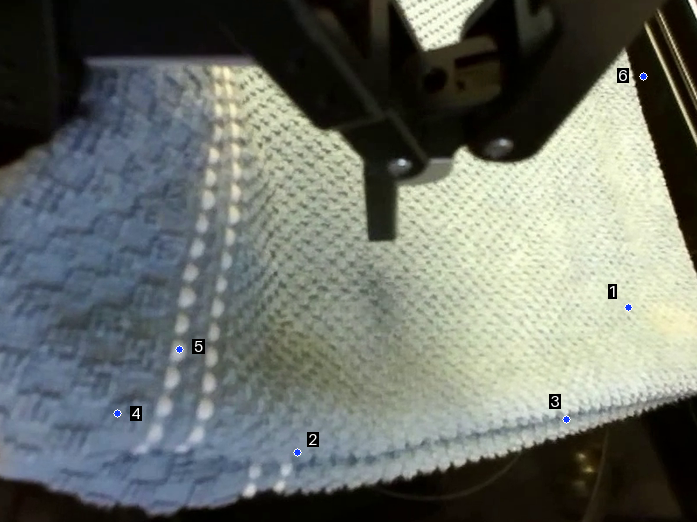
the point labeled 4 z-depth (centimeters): 12.2
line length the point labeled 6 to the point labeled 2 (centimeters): 42.5
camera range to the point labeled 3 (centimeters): 23.0
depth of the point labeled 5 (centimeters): 13.4
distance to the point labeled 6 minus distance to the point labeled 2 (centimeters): 30.8
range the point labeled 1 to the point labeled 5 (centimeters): 21.5
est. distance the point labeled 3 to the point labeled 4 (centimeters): 16.6
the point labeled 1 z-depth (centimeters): 27.9
